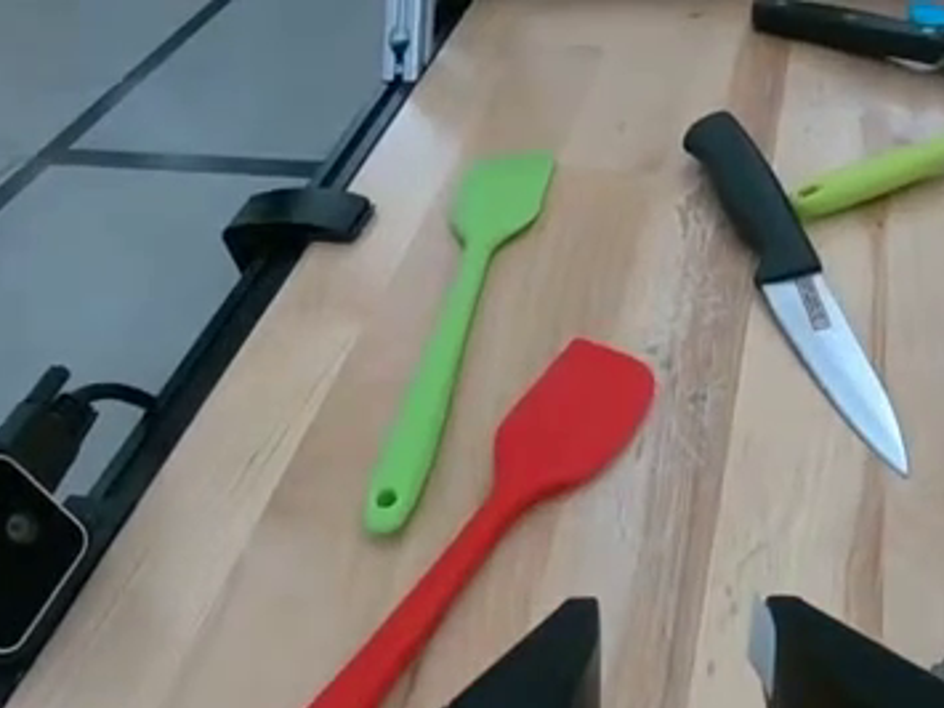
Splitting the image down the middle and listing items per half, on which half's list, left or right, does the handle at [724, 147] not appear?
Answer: left
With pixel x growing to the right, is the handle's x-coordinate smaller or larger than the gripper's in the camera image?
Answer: larger
